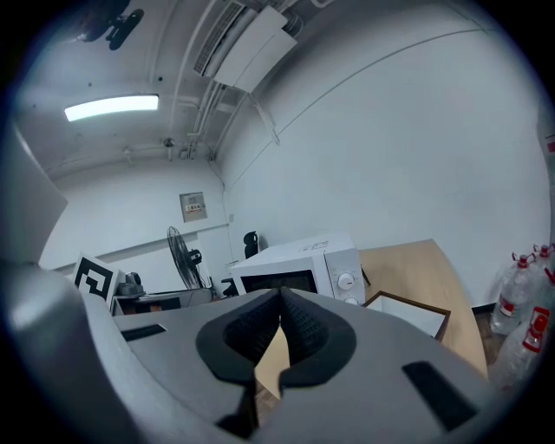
what's the real distance the point at (208, 120) to the point at (296, 169)
Give it in meters. Return JSON. -> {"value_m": 1.91}
What's the distance to the point at (296, 169) from the camera position, in meters? Return JSON. -> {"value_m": 1.39}
Of the point at (323, 194) and the point at (217, 169), which lies nearer to the camera? Return JSON. -> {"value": "point at (323, 194)"}
How far away from the viewer does the point at (337, 192) sit, in meters? Return JSON. -> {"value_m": 1.12}
Using depth, how far is the point at (323, 194) from the point at (355, 187), in meters? Return JSON. -> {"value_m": 0.31}
What's the depth to the point at (397, 234), in meters? Return JSON. -> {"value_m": 0.82}
